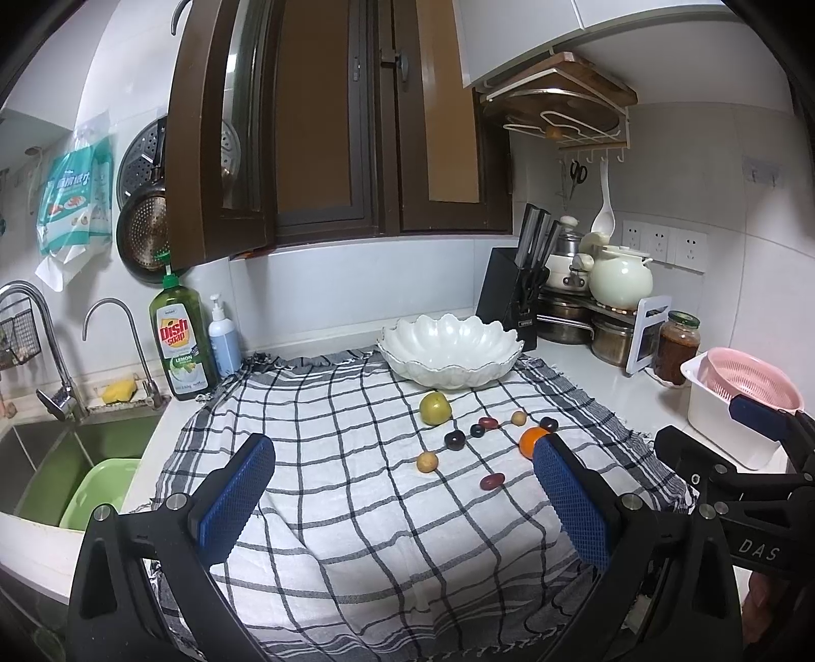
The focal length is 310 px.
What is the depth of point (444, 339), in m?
0.717
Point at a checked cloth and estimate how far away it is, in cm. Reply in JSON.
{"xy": [357, 557], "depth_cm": 25.4}
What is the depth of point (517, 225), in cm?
84.6
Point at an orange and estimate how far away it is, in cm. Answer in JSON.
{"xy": [527, 440], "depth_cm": 37.1}
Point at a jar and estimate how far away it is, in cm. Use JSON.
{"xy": [669, 355], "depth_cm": 48.7}
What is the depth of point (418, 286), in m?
0.758
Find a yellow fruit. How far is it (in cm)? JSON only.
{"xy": [434, 408], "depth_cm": 44.3}
